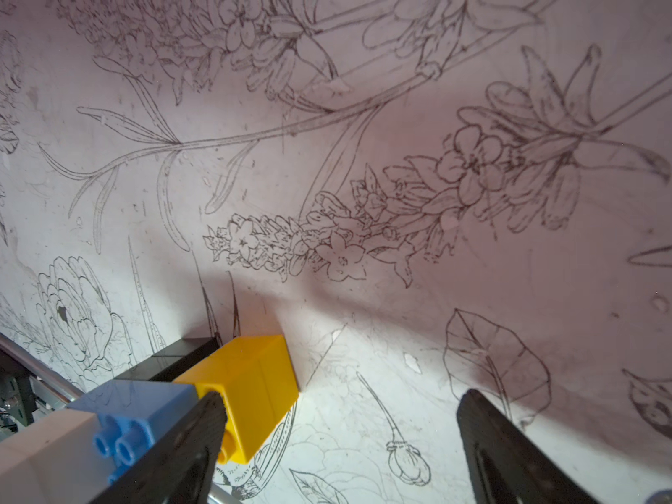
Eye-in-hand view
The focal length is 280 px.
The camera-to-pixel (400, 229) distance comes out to 0.104 m.
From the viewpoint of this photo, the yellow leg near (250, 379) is 0.120 m away.
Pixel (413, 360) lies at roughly 0.115 m from the camera.
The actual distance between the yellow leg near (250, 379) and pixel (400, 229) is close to 0.084 m.
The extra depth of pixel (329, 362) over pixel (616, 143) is 0.059 m.
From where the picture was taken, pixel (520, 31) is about 0.076 m away.
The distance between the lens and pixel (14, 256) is 0.248 m.
